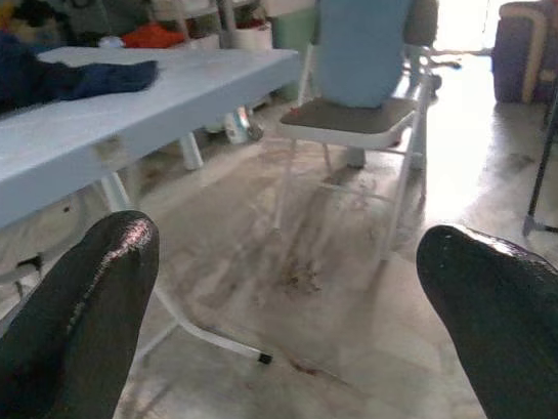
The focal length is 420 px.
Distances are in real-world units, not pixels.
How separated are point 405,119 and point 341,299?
21.48 inches

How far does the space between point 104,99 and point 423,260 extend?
0.564 meters

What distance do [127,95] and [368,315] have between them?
0.830 m

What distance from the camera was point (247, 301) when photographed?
3.955 ft

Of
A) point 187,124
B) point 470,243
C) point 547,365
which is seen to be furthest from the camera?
point 187,124

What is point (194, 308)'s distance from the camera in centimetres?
120.3

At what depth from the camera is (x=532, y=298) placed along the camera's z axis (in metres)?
0.067

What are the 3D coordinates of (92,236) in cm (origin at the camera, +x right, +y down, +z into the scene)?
(-3.7, 0.5, 8.2)

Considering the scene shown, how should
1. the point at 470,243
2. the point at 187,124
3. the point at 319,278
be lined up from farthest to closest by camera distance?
the point at 319,278 → the point at 187,124 → the point at 470,243

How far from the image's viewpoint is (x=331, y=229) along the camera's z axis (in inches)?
57.42

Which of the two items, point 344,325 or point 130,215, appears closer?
point 130,215

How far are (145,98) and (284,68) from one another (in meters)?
0.235

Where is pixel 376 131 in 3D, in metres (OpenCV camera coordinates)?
(0.261, -0.209, 1.131)

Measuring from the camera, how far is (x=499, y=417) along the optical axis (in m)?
0.076

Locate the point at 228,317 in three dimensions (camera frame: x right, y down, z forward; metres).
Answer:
(-0.140, 0.300, 1.162)

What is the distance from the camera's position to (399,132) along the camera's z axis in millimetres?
1177

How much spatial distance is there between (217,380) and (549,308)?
40.40 inches

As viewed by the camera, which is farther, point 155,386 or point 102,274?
point 155,386

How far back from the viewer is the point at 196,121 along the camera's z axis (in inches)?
21.52

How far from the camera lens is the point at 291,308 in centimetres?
116.5

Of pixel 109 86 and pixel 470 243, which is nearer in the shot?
pixel 470 243

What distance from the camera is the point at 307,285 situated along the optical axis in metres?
1.239

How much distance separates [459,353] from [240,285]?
47.44 inches
